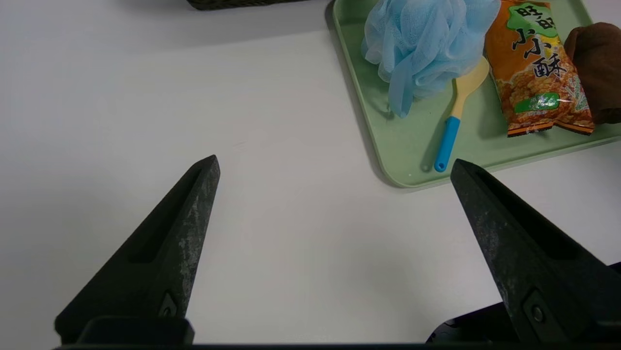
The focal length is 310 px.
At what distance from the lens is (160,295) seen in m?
0.072

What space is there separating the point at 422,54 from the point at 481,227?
254mm

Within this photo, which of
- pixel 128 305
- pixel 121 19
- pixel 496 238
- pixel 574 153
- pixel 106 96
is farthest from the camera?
pixel 574 153

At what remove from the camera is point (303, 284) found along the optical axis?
12.39 inches

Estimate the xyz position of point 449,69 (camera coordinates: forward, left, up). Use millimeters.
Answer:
(313, -140, 108)

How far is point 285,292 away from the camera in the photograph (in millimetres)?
311

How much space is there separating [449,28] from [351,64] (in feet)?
0.367

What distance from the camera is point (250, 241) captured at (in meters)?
0.318

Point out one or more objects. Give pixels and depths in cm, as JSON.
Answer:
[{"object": "tray", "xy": [412, 166], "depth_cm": 35.9}]

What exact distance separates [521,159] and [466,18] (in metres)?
0.181

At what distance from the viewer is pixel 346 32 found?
0.394 meters

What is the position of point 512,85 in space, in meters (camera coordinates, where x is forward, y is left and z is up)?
(0.367, -0.239, 0.109)

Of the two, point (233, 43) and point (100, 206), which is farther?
point (233, 43)

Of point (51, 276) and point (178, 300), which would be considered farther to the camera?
point (51, 276)

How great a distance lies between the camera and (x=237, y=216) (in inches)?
12.70

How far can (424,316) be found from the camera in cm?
32.3

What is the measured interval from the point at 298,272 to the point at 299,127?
15.8 cm

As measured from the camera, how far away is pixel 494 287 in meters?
0.340
